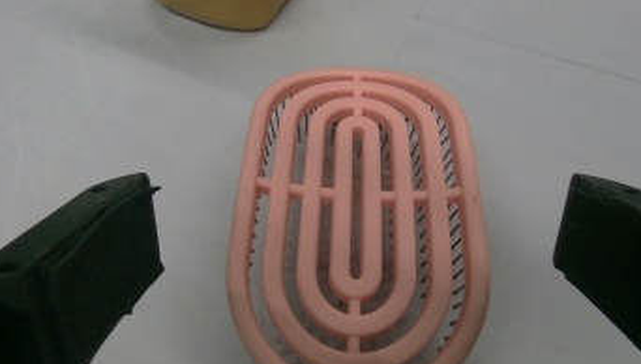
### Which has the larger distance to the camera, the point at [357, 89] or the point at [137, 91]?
point at [137, 91]

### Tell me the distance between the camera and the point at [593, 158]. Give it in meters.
0.168

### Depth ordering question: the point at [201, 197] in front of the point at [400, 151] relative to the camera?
no

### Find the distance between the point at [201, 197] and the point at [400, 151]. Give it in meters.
0.080

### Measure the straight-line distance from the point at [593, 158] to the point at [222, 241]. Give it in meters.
0.155

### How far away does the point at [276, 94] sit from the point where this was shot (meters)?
0.142

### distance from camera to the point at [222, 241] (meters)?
0.154

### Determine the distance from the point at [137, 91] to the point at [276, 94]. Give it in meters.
0.083

